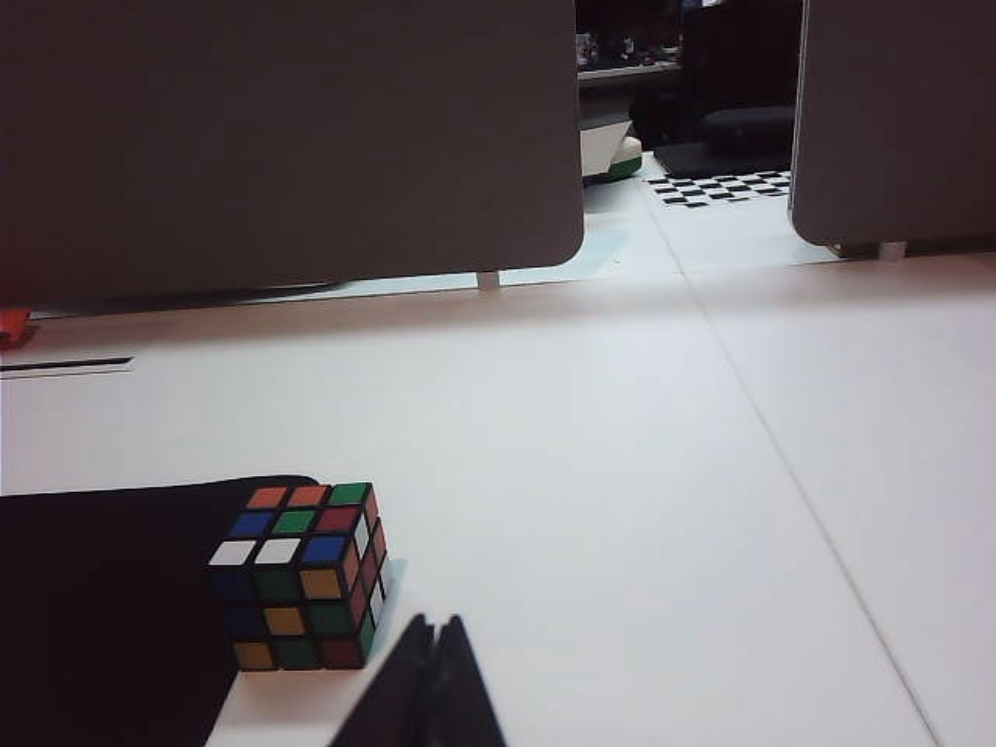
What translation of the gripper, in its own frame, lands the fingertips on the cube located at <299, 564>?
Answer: 7.7cm left, 13.2cm down, 13.8cm forward
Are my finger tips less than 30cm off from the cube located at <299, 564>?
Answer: yes
